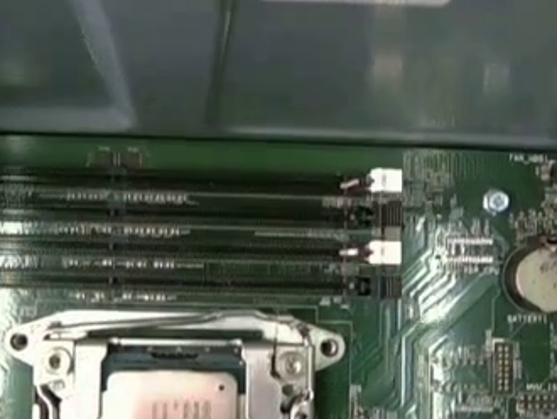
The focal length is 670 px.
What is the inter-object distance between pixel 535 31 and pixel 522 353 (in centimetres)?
12.3

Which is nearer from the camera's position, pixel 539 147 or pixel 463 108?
pixel 463 108

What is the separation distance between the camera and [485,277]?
21.5cm

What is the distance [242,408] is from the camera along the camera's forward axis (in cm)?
19.4

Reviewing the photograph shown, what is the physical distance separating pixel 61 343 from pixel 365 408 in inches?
3.71

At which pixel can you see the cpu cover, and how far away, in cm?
[173,331], 19.8 cm

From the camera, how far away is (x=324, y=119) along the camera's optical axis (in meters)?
0.191

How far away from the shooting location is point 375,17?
0.117 metres

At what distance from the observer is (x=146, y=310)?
19.8 cm

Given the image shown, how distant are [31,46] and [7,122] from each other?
0.069 meters

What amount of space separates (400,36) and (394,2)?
16mm

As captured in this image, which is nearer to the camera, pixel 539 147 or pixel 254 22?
pixel 254 22

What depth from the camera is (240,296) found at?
202mm

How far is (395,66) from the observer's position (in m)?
0.144

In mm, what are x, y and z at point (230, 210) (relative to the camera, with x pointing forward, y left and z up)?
(204, 15, 0)

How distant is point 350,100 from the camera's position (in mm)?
170

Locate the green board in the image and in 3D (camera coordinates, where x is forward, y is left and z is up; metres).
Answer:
[466,379], at (0.211, -0.058, -0.053)

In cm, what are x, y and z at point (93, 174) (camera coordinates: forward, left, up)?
(20.0, 5.6, 1.1)

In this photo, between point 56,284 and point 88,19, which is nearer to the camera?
point 88,19
